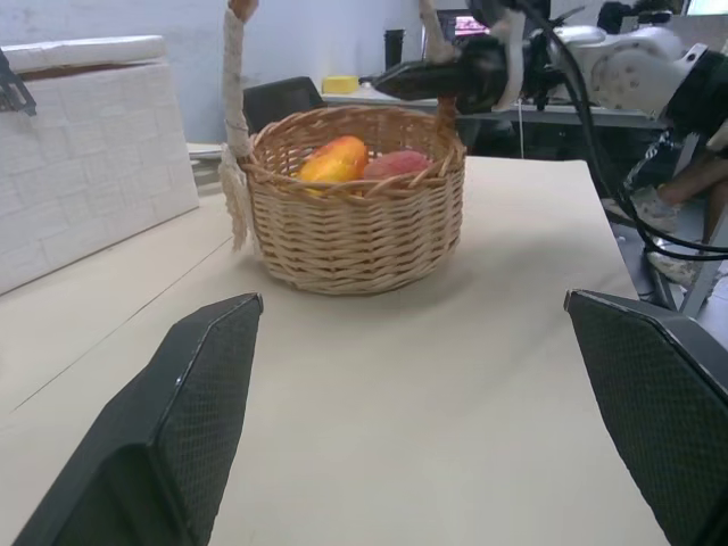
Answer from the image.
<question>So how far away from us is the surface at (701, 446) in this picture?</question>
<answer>Looks like 6.2 centimeters.</answer>
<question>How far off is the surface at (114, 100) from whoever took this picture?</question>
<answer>I'd estimate 45.7 centimeters.</answer>
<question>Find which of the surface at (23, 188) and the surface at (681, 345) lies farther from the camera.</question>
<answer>The surface at (23, 188) is the farther one.</answer>
